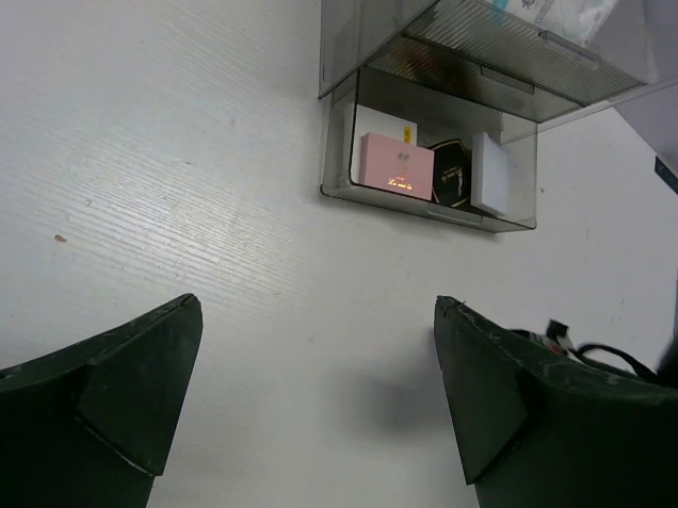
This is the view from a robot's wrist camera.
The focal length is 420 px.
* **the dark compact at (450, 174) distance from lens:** 16.7 inches.
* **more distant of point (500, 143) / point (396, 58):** Point (500, 143).
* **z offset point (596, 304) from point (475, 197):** 6.3 inches.
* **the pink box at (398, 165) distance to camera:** 14.8 inches.
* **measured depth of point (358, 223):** 15.4 inches.
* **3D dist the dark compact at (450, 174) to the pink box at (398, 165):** 3.0 inches.
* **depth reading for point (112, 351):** 3.6 inches.
